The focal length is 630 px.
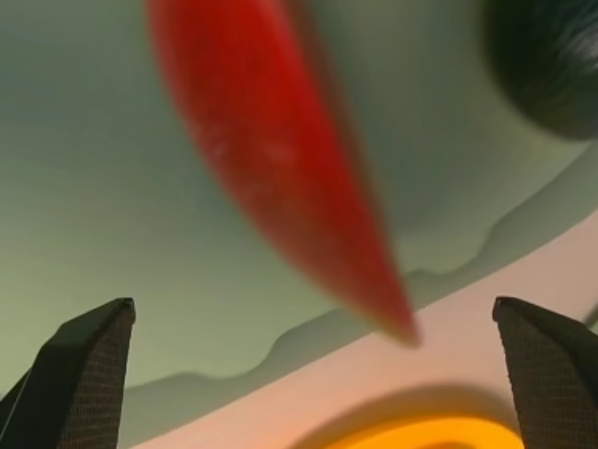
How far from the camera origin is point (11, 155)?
169mm

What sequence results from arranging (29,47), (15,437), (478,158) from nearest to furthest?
(15,437)
(29,47)
(478,158)

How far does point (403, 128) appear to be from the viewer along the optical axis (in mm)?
209

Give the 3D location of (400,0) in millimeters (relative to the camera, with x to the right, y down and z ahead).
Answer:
(29, -64, 189)

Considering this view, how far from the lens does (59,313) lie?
0.195 m

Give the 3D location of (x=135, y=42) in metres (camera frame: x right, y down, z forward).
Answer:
(-0.043, -0.048, 0.168)

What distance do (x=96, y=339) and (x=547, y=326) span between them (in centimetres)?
7.7

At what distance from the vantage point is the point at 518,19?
197 mm

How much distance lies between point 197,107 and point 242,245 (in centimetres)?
5.0

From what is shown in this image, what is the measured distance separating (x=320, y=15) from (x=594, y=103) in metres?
0.092

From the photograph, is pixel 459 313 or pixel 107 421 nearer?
pixel 107 421

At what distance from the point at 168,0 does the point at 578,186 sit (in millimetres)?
167

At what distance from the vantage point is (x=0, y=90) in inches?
6.34

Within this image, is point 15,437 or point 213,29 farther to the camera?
point 213,29

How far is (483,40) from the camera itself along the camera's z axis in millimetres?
205

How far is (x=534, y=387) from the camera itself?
0.361ft

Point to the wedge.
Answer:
[272, 139]

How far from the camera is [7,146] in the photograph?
16.7 cm
